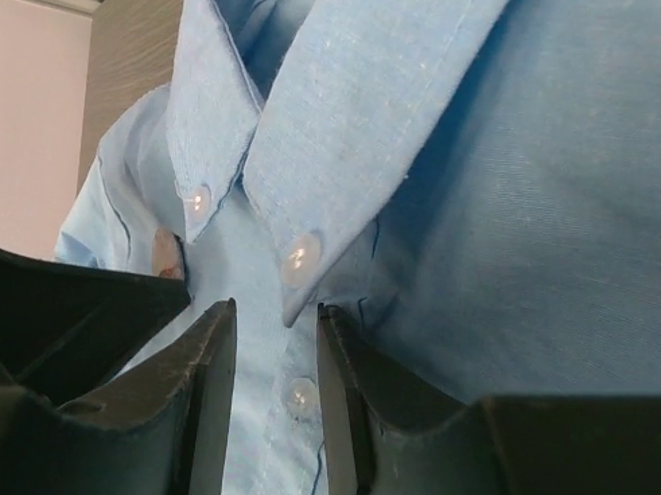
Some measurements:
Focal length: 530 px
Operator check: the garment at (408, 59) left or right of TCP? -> Right
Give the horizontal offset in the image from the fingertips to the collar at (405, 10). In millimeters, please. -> 23 mm to the right
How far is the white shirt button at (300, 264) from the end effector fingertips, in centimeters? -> About 4.8 cm
